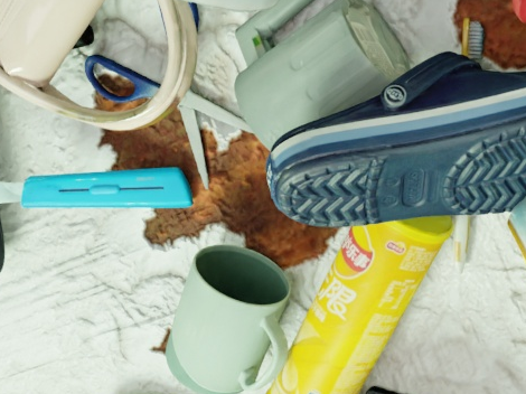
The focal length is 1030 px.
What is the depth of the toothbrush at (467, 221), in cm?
75.9
